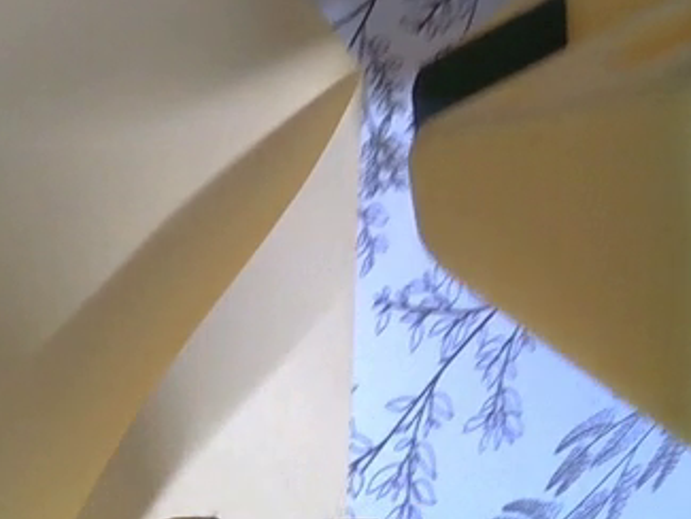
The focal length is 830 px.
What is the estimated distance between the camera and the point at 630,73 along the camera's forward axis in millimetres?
67

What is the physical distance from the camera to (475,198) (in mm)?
83

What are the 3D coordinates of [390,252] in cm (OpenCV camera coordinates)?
(0.7, -0.1, 13.7)

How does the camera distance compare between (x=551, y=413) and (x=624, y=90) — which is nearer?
(x=624, y=90)

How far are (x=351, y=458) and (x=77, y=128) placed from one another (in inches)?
2.85

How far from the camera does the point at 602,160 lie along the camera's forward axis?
6.8cm

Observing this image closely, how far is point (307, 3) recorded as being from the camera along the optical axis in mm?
119

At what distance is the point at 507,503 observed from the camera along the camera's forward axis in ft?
0.547

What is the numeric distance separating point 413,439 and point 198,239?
58 millimetres

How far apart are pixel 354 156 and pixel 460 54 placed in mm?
26

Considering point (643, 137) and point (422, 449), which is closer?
point (643, 137)

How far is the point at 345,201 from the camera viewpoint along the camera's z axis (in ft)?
0.425

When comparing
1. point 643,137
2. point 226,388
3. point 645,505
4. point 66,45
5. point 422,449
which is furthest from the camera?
point 645,505

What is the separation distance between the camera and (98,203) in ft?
0.349

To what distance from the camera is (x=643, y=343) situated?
2.84 inches

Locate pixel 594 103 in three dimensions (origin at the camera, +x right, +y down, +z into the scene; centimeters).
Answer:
(1.9, -1.2, 6.7)

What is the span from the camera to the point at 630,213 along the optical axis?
0.068 metres

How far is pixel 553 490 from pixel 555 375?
0.025 metres

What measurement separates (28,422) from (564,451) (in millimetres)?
111

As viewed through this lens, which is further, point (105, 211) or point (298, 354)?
point (298, 354)

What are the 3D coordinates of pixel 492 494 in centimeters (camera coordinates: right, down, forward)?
(2.8, 4.5, 16.4)

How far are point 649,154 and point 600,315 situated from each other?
0.017 metres

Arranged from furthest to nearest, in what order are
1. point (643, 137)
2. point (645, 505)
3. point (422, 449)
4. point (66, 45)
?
1. point (645, 505)
2. point (422, 449)
3. point (66, 45)
4. point (643, 137)
